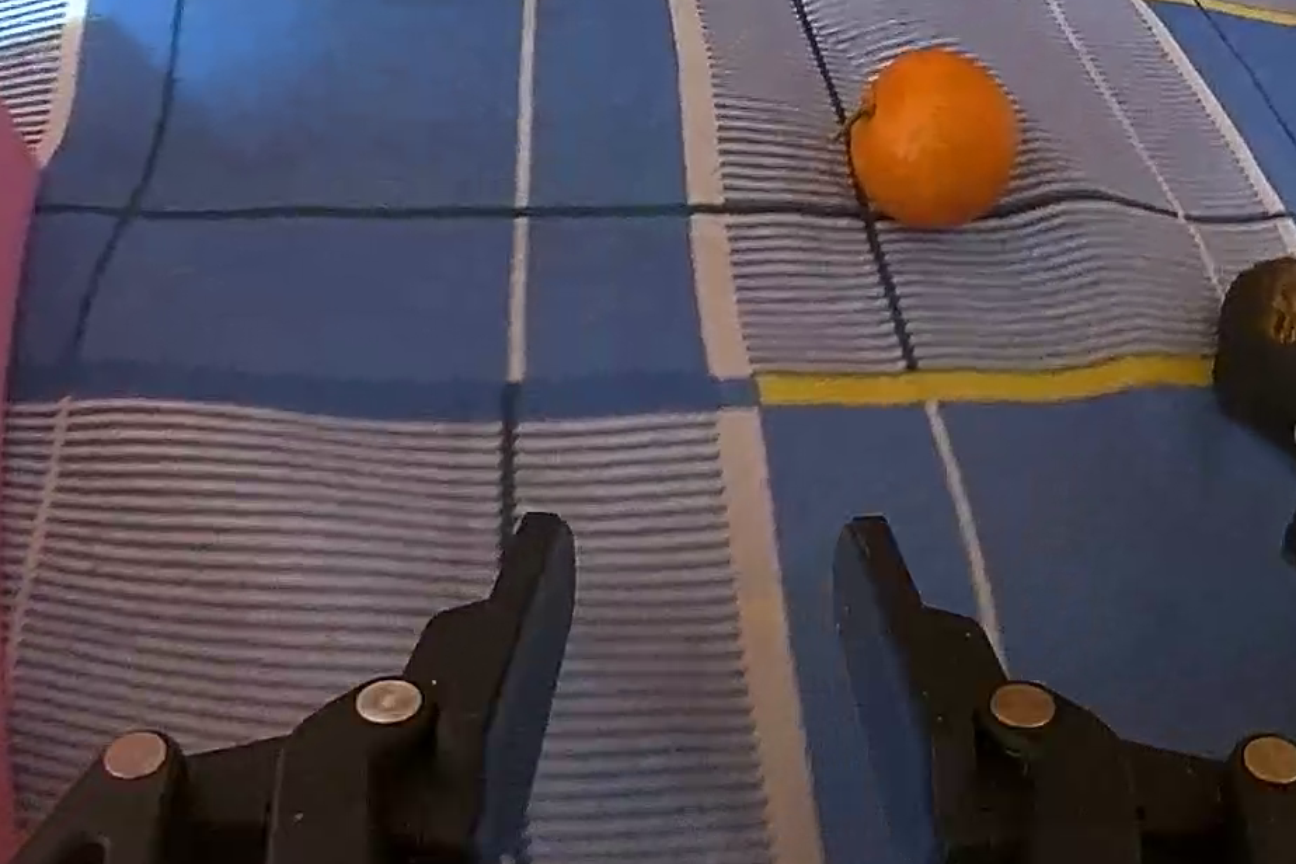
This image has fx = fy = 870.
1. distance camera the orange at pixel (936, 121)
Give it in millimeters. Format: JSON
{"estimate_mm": 172}
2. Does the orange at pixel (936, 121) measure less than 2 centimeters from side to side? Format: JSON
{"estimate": false}
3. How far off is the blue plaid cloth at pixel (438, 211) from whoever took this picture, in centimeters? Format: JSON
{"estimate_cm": 17.7}
